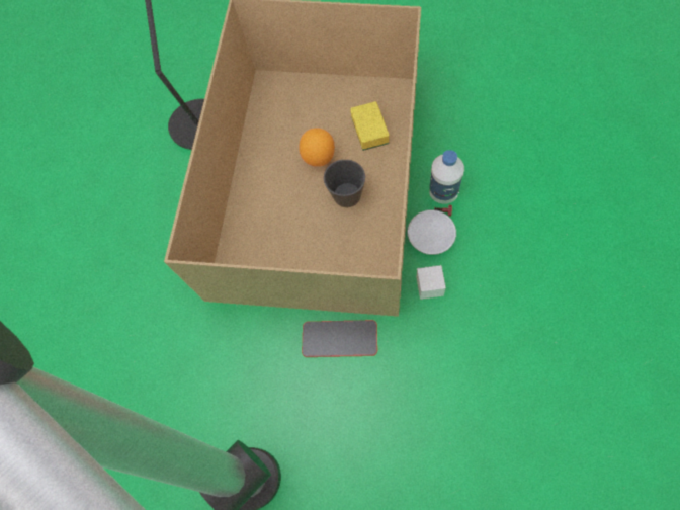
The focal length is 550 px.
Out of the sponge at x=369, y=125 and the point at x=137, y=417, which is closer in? Going with the point at x=137, y=417.
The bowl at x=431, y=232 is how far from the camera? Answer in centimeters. It's about 117.6 cm away.
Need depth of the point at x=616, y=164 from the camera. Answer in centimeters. The camera is 120.4 cm from the point at x=616, y=164.
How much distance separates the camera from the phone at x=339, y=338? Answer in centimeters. 110.2 cm, roughly.
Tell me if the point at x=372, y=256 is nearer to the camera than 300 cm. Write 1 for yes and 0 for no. 1
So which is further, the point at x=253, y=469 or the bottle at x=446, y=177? The bottle at x=446, y=177 is further.
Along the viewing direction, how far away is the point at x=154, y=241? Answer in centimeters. That's 122.8 cm.
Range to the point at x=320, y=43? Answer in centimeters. It's 126.6 cm away.
